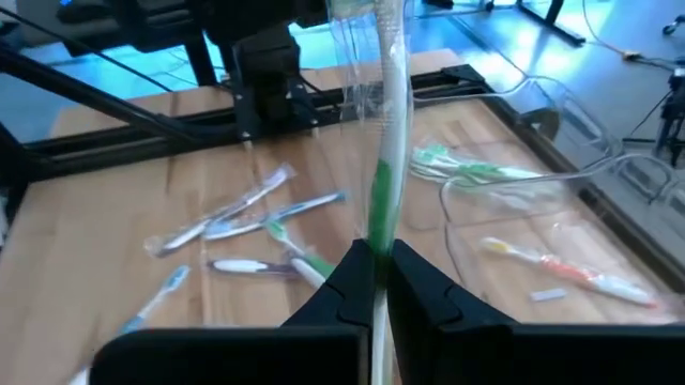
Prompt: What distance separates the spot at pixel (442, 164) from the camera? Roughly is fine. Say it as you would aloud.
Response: fifty centimetres

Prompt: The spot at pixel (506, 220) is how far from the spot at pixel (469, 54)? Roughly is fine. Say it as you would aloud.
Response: two hundred forty-two centimetres

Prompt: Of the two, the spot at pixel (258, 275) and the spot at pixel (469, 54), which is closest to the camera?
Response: the spot at pixel (258, 275)

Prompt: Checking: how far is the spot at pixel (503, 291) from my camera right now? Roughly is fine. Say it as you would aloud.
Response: thirty-eight centimetres

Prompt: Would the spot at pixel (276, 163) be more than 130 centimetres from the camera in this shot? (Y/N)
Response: N

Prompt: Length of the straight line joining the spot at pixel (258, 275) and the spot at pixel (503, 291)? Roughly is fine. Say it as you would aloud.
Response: twenty-seven centimetres

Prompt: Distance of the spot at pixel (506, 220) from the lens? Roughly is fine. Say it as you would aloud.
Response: forty-four centimetres

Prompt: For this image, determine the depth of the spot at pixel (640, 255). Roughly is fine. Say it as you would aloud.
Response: forty centimetres

